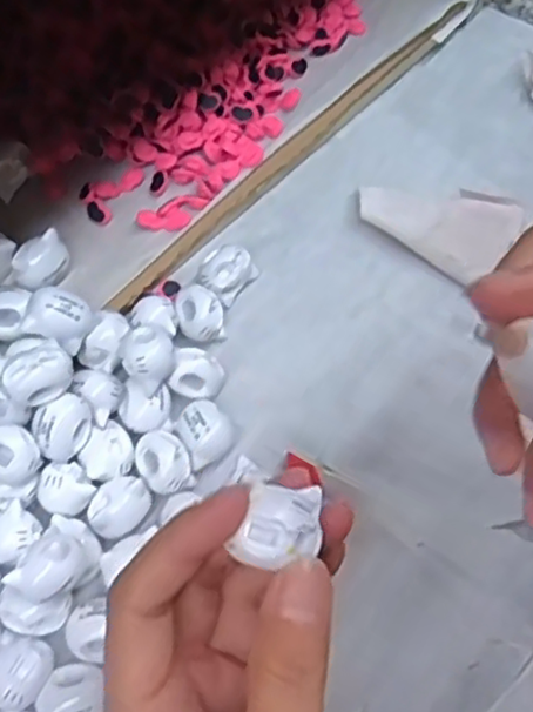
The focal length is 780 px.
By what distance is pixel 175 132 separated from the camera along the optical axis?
36.9cm

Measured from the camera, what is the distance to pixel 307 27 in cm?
40.7

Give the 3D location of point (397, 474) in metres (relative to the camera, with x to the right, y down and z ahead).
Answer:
(0.054, 0.049, 0.328)

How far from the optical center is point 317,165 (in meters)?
0.40

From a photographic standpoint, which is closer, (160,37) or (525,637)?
(525,637)

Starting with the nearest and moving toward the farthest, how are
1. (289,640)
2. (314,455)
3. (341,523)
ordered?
(289,640)
(341,523)
(314,455)

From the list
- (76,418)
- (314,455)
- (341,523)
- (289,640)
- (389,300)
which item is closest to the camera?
(289,640)

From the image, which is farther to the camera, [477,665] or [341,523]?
[477,665]

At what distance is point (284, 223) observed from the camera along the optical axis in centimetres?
37.5

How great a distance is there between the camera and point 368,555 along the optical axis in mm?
313

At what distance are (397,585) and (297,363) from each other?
101 millimetres

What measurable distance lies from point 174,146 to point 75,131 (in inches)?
1.83

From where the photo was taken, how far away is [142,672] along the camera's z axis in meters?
0.19

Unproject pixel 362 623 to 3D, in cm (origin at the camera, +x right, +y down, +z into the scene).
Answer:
(3.6, 10.2, 30.4)

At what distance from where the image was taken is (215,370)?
324 millimetres

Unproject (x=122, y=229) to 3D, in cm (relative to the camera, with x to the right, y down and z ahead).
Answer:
(-6.6, -5.8, 35.0)

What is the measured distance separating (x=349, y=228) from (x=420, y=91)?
112 mm

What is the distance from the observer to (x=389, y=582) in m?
0.31

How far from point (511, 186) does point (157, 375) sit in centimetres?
22.2

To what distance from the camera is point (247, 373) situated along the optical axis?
0.34 metres

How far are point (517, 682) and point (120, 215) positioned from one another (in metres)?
0.25

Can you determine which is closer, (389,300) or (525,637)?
(525,637)

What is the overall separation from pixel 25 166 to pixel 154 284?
0.08m
